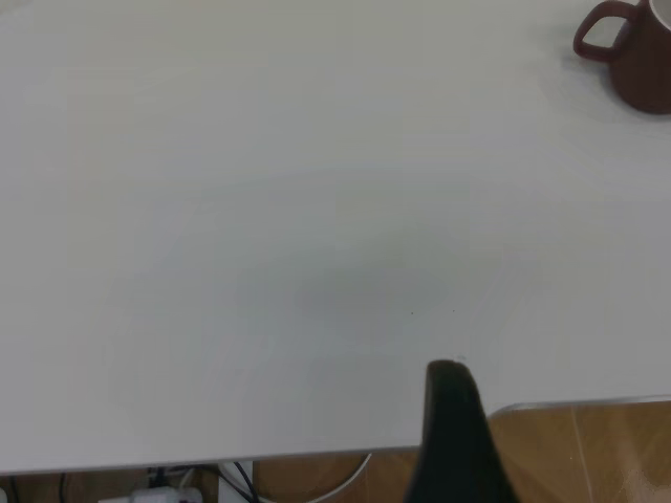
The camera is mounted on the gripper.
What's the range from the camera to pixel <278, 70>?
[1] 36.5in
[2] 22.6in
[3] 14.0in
2
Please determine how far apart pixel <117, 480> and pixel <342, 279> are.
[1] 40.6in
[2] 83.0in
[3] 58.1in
1
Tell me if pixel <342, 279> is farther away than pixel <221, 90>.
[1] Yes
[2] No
2
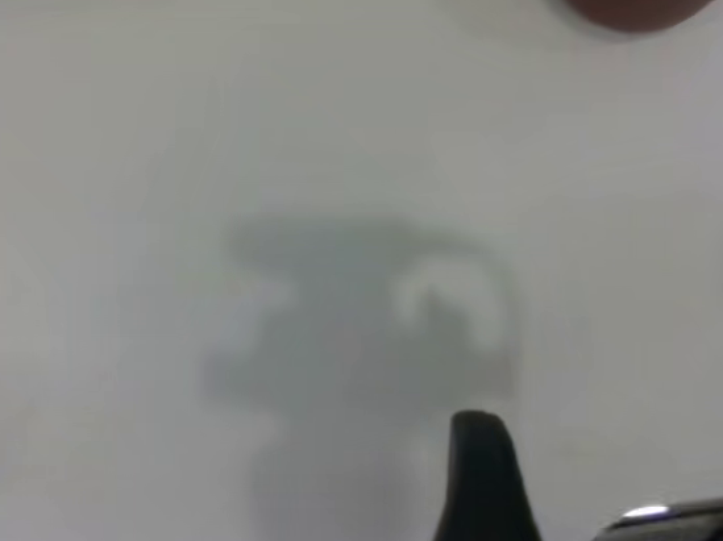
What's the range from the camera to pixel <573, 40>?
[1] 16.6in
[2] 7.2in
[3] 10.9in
1
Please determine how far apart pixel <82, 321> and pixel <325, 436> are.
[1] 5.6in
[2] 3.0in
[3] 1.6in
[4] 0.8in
1
